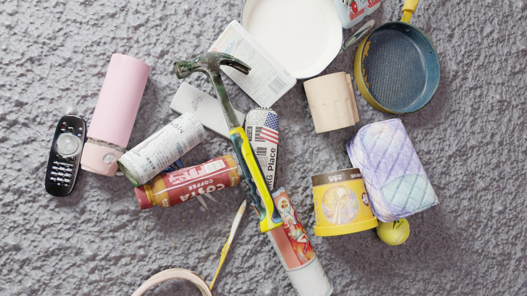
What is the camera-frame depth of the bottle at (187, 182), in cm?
65.5
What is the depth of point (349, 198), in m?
0.665
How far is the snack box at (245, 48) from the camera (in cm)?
69.6
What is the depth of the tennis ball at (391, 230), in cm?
77.6
